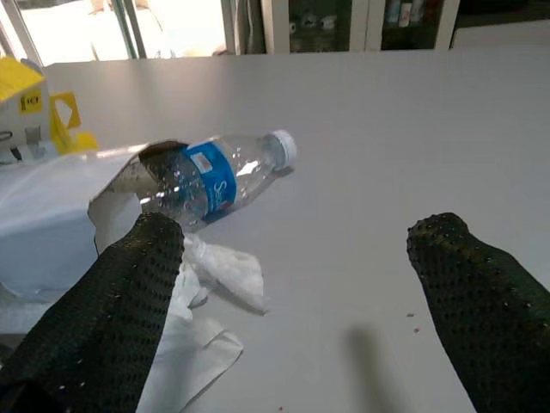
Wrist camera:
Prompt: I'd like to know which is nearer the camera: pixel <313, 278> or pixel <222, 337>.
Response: Pixel <222, 337>

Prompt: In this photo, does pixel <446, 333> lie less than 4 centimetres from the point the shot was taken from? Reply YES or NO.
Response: NO

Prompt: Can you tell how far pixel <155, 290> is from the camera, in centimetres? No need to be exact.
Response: 8 centimetres

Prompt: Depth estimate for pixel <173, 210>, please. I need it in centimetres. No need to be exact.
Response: 20 centimetres

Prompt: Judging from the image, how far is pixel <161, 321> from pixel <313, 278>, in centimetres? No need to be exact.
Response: 11 centimetres

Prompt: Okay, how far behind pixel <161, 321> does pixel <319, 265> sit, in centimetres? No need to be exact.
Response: 11 centimetres

